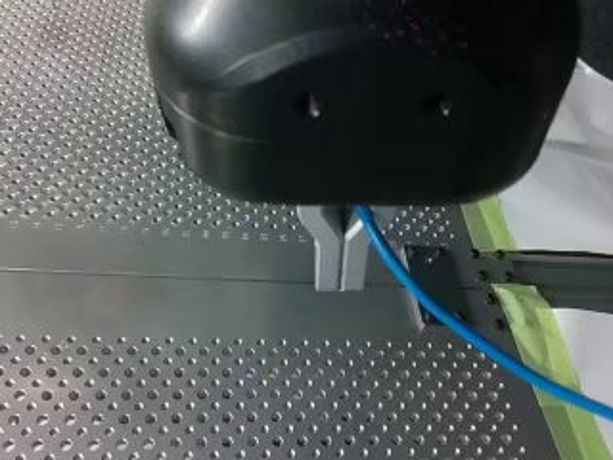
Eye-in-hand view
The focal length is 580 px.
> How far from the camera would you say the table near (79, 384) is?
approx. 461 mm
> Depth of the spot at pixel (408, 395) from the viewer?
approx. 515 mm
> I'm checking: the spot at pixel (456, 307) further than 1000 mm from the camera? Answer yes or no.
no
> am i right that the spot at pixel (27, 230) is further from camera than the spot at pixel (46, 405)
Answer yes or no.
yes
